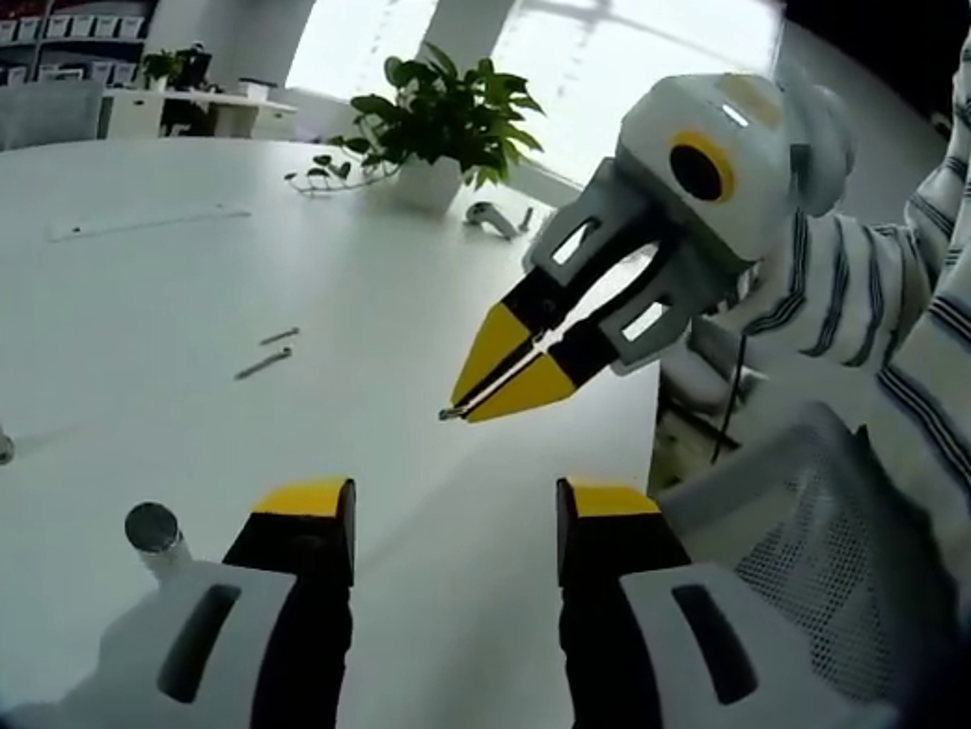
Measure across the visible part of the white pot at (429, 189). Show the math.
Physical size ≈ 13.3 cm
Opposite edges: (396, 186), (459, 186)
Size in pixels = 459 - 396 = 63 px
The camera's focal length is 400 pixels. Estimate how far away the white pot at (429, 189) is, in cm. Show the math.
Depth = focal length * physical size / size in pixels = 400 * 13.3 / 63 = 84.4 cm
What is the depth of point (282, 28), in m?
3.349
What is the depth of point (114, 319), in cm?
22.3
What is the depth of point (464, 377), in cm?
16.5
